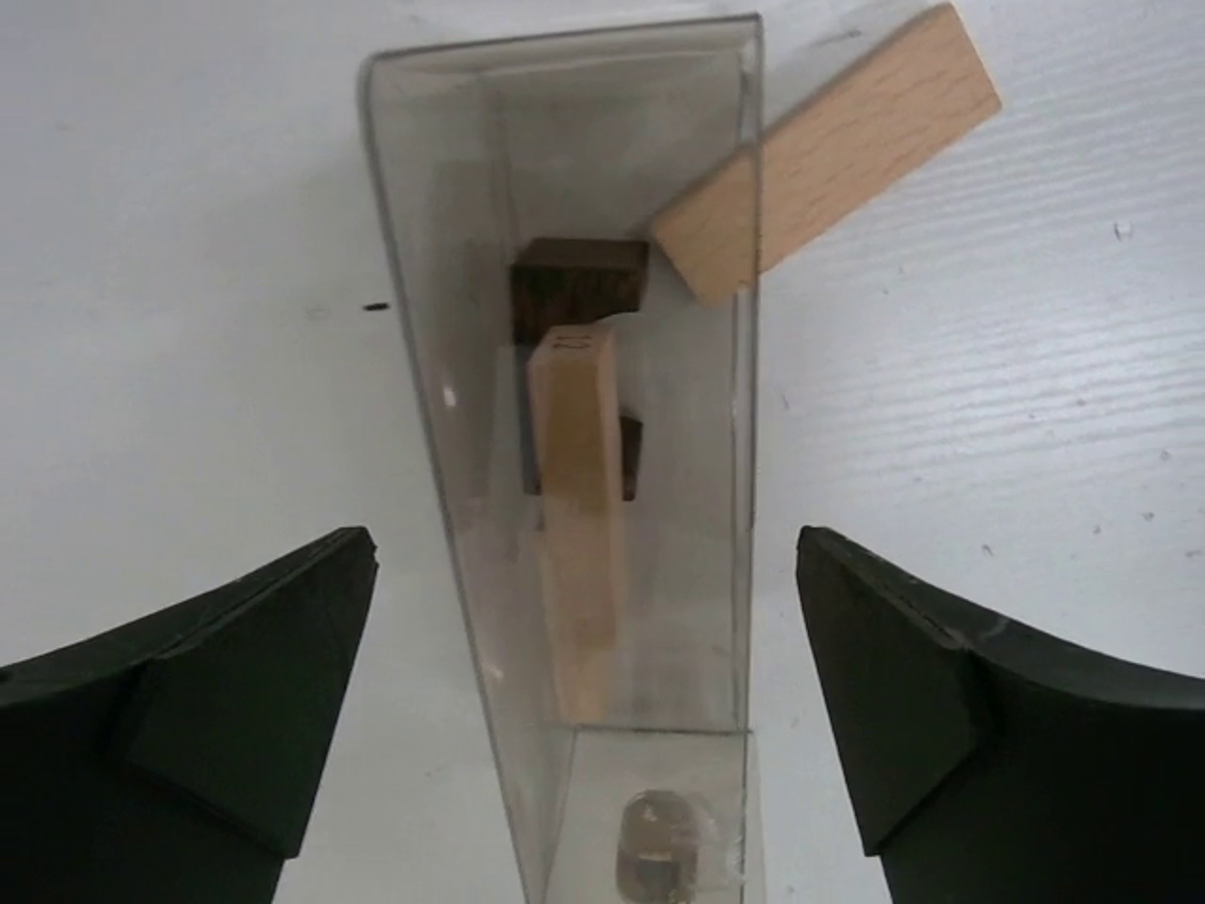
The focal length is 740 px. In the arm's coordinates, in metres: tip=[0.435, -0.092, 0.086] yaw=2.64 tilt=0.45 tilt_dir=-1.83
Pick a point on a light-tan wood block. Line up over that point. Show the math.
Light-tan wood block: pixel (571, 368)
Going straight down, the gripper lands at: (600, 466)
Offset right in the picture ≈ -0.006 m
Offset up in the picture ≈ 0.025 m
Picture right, in the arm's axes = (cos(yaw), sin(yaw)) = (cos(2.64), sin(2.64)) = (-0.877, 0.481)
Picture up, in the arm's axes = (-sin(yaw), cos(yaw)) = (-0.481, -0.877)
Move = offset right × picture right + offset up × picture up = -0.006 × (-0.877, 0.481) + 0.025 × (-0.481, -0.877) = (-0.007, -0.025) m
New position = tip + move = (0.435, -0.092) + (-0.007, -0.025) = (0.428, -0.117) m
Length of the move = √((-0.007)² + (-0.025)²) = 0.026 m
Lined up before moving (within 0.02 m)? 0.026 ≥ 0.02, so no
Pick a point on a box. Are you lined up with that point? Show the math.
Box: pixel (509, 145)
Going straight down, the gripper lands at: (600, 466)
Offset right in the picture ≈ -0.025 m
Offset up in the picture ≈ 0.071 m
Picture right, in the arm's axes = (cos(yaw), sin(yaw)) = (cos(2.64), sin(2.64)) = (-0.877, 0.481)
Picture up, in the arm's axes = (-sin(yaw), cos(yaw)) = (-0.481, -0.877)
Move = offset right × picture right + offset up × picture up = -0.025 × (-0.877, 0.481) + 0.071 × (-0.481, -0.877) = (-0.012, -0.074) m
New position = tip + move = (0.435, -0.092) + (-0.012, -0.074) = (0.423, -0.166) m
Length of the move = √((-0.012)² + (-0.074)²) = 0.075 m
Lined up (within 0.02 m)? 0.075 ≥ 0.02, so no
